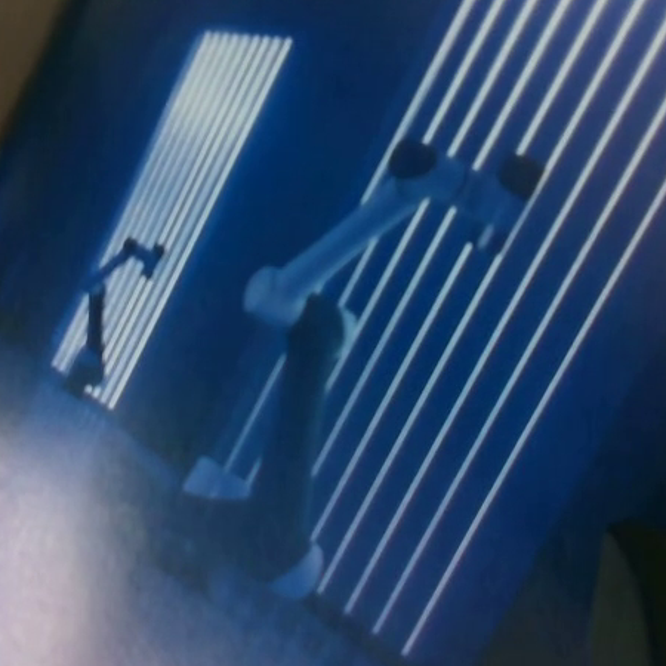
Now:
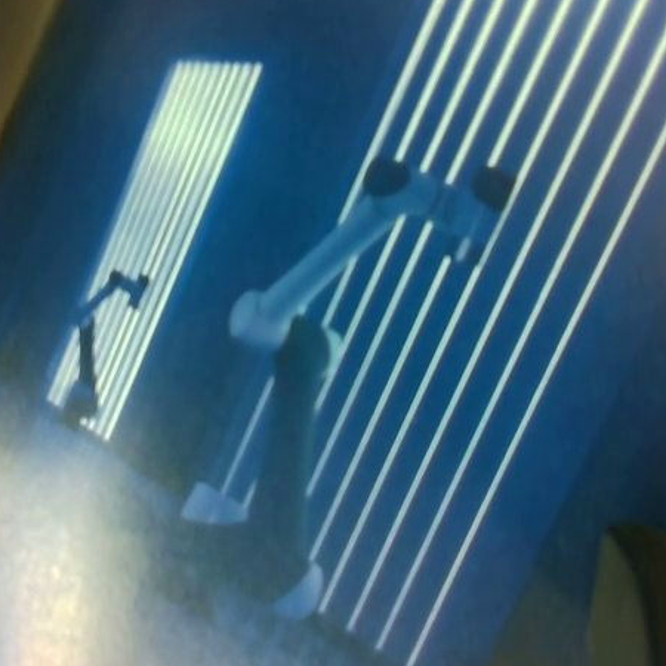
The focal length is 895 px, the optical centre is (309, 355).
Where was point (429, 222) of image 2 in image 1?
[453, 208]
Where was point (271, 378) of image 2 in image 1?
[283, 355]
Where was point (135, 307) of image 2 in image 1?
[148, 276]
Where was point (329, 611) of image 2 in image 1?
[327, 593]
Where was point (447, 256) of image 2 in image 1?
[469, 243]
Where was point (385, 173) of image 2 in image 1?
[411, 155]
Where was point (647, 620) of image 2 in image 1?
on the gripper
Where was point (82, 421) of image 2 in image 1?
[86, 388]
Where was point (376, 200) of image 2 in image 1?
[401, 182]
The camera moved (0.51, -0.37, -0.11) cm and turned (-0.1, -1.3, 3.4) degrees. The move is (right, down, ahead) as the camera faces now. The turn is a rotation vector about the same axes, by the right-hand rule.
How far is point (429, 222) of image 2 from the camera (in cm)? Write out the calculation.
In image 1: (453, 208)
Lens distortion: small
Without the rotation = (453, 208) rotated by (0.1, 1.3, -3.4) degrees = (465, 197)
Parallax in x = 465 - 429 = 36 px
Pixels from centre = 465 - 309 = 156 px
Depth = (focal length × move right - pixels from centre × move ahead) / parallax = (895 × 0.51 - 156 × (-0.11)) / 36 = (456.45 - (-17.16)) / 36 = 473.61 / 36 = 13.2 cm
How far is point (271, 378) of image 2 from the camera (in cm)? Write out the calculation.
In image 1: (283, 355)
Lens distortion: small
Without the rotation = (283, 355) rotated by (0.1, 1.3, -3.4) degrees = (303, 354)
Parallax in x = 303 - 271 = 32 px
Pixels from centre = 303 - 309 = -6 px
Depth = (focal length × move right - pixels from centre × move ahead) / parallax = (895 × 0.51 - (-6) × (-0.11)) / 32 = (456.45 - 0.66) / 32 = 455.79 / 32 = 14.2 cm
